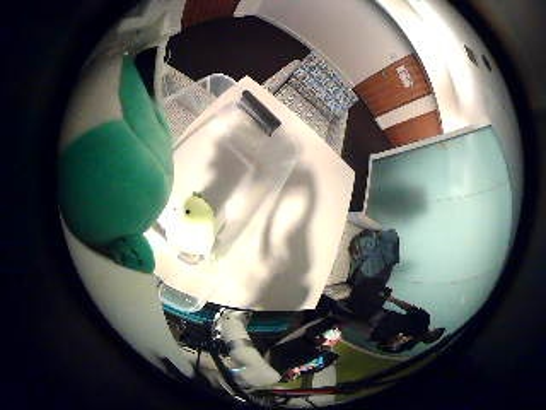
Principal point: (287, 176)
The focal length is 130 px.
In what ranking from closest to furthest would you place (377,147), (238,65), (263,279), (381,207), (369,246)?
(263,279)
(369,246)
(238,65)
(381,207)
(377,147)

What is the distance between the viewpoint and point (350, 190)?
27.87 inches

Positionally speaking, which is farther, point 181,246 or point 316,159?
point 316,159

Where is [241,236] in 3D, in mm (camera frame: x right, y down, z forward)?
(-89, 113, 212)

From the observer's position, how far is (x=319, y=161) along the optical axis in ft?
1.978

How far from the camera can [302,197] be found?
514mm

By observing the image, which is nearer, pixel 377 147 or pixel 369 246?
pixel 369 246

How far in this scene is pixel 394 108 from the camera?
9.675ft

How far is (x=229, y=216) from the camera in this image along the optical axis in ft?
1.148

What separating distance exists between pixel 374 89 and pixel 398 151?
2.160m

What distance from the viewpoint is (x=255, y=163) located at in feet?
1.355

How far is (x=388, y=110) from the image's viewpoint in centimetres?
312.5

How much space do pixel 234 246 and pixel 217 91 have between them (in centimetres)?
35.4

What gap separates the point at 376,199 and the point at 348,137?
130.4 centimetres

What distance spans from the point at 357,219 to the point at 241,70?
2.199 metres

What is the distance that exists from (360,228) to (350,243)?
9.83 inches

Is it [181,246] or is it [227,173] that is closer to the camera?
[181,246]

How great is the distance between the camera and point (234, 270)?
32.6 centimetres

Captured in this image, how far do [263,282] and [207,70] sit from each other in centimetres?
198.4

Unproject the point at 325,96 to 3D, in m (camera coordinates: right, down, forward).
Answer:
(0.344, -0.767, 1.114)

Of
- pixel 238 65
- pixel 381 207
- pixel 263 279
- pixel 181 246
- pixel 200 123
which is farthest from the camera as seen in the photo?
pixel 381 207

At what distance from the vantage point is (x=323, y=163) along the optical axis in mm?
615

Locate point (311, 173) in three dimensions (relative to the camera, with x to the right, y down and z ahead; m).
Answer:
(0.095, -0.006, 0.561)
